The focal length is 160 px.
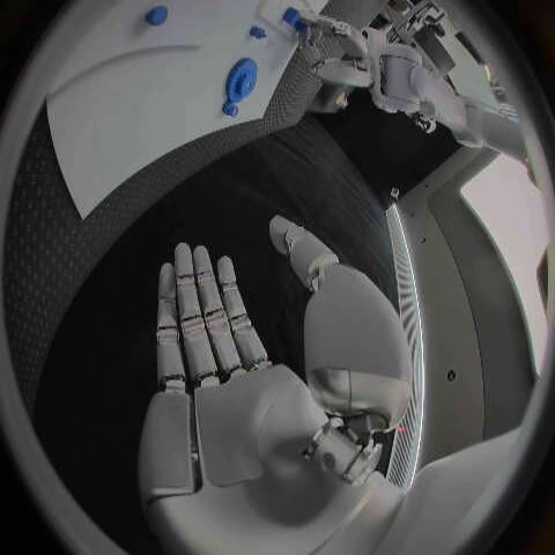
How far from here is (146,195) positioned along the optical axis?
6.69 inches

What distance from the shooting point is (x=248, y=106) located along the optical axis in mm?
232

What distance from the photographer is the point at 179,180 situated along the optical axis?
22.4 cm

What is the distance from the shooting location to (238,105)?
0.681 feet

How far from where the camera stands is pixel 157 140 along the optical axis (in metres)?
0.125

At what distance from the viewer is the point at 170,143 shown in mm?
146

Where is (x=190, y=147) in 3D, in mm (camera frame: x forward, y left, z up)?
(193, 129, 163)

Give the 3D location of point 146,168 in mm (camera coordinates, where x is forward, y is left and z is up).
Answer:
(141, 160, 111)

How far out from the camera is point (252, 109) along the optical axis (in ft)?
0.820

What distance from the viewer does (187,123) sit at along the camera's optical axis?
14.8 centimetres

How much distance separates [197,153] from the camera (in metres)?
0.218
